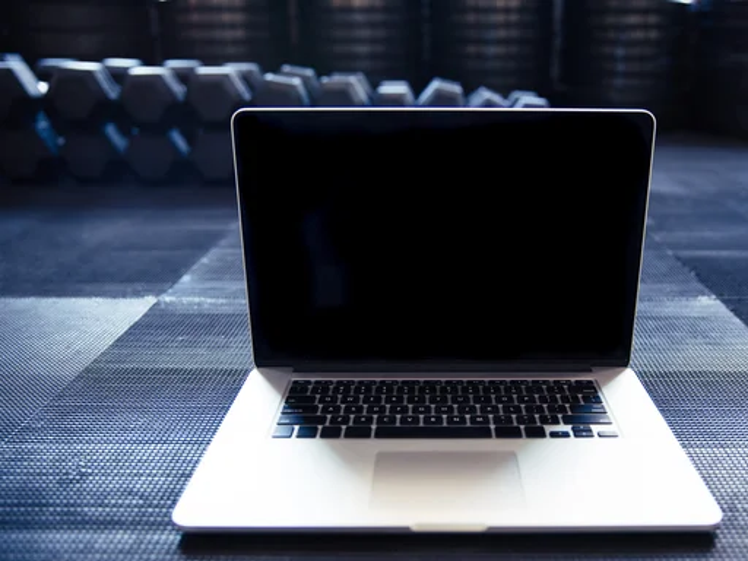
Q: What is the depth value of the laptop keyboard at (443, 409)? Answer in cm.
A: The laptop keyboard at (443, 409) sits about 93.2 centimeters away.
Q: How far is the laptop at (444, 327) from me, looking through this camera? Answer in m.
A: I'd say 0.981 meters.
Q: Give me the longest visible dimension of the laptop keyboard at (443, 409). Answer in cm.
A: Roughly 26.9 centimeters.
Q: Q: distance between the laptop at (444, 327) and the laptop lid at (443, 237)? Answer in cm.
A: It comes to 8.0 centimeters.
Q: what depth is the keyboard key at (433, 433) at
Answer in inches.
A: The keyboard key at (433, 433) sits about 35.6 inches away.
